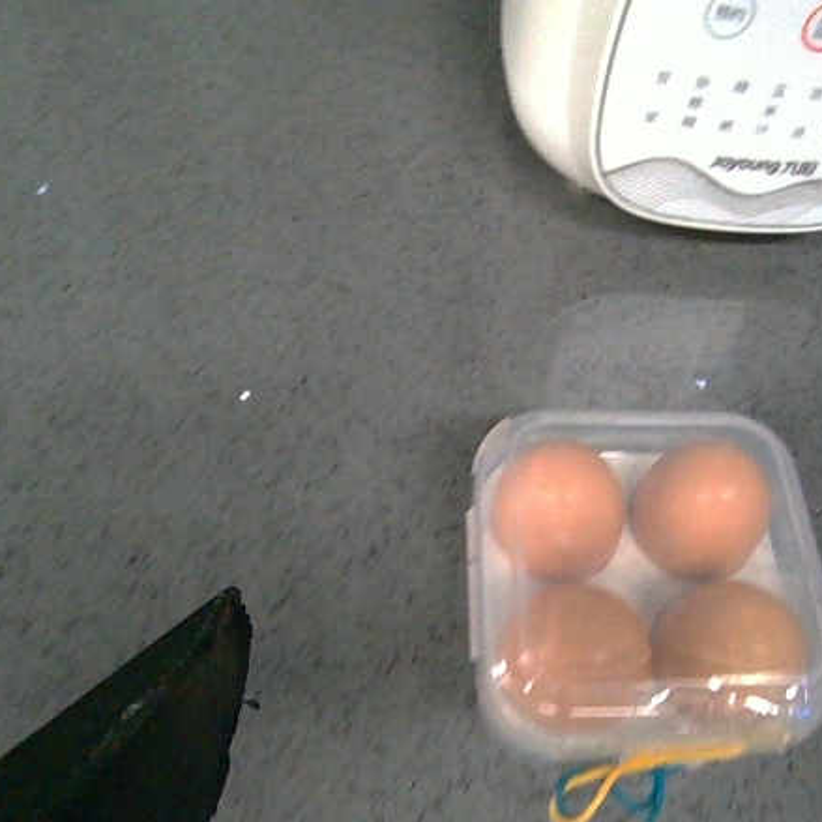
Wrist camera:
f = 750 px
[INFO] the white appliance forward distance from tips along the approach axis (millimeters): 244
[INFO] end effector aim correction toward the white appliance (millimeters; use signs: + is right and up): (+108, +41)
